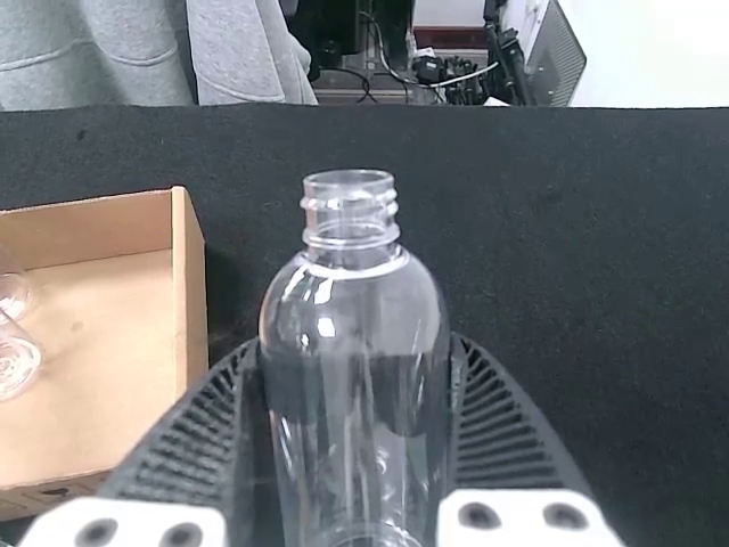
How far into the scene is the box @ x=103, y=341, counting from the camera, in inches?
Relative to the camera, the box @ x=103, y=341 sits at a depth of 12 inches.

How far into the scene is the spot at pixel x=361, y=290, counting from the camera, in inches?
Relative to the camera, the spot at pixel x=361, y=290 sits at a depth of 5 inches.

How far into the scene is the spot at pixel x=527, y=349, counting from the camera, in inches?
Relative to the camera, the spot at pixel x=527, y=349 sits at a depth of 11 inches.

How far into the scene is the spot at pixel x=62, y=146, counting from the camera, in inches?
Relative to the camera, the spot at pixel x=62, y=146 sits at a depth of 15 inches.

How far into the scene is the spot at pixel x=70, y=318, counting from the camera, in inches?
Relative to the camera, the spot at pixel x=70, y=318 sits at a depth of 12 inches.

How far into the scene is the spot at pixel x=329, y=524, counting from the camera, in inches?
Relative to the camera, the spot at pixel x=329, y=524 sits at a depth of 5 inches.

